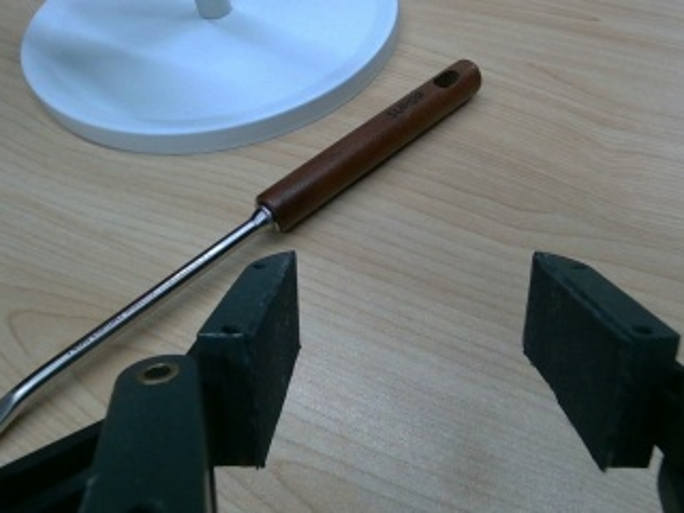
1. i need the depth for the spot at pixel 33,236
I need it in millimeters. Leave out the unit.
201
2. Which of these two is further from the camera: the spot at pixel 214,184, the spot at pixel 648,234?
spot at pixel 214,184
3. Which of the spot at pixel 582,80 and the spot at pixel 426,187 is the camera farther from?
spot at pixel 582,80
